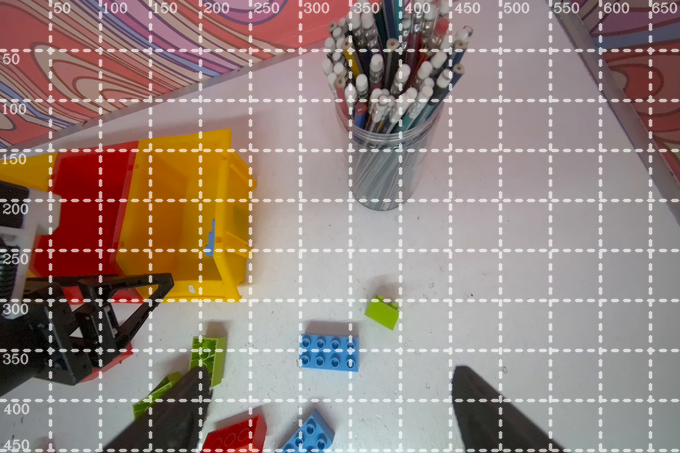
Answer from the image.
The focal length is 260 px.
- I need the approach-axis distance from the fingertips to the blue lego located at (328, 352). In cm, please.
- 13.4 centimetres
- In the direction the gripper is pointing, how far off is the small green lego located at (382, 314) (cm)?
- 14.1 centimetres
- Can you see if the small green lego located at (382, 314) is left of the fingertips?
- No
